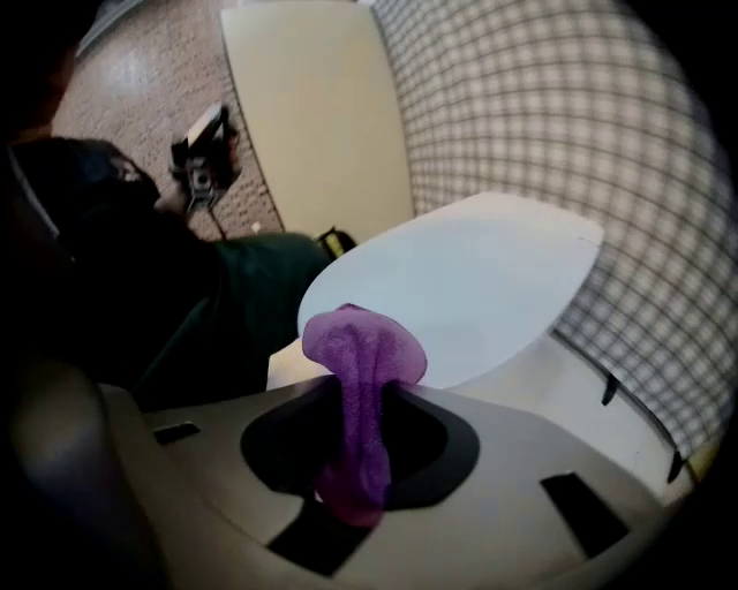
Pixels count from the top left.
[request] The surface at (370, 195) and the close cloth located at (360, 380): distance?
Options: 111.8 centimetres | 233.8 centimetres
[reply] 111.8 centimetres
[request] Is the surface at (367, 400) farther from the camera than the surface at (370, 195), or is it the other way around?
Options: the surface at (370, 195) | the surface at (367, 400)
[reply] the surface at (370, 195)
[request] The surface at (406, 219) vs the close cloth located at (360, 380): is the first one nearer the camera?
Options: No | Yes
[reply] No
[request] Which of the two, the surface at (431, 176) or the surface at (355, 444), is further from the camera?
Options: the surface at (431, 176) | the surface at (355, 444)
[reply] the surface at (431, 176)
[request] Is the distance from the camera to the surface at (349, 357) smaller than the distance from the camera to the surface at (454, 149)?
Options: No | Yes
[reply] Yes
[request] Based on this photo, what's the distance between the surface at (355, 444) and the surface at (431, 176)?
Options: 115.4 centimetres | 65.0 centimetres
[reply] 115.4 centimetres
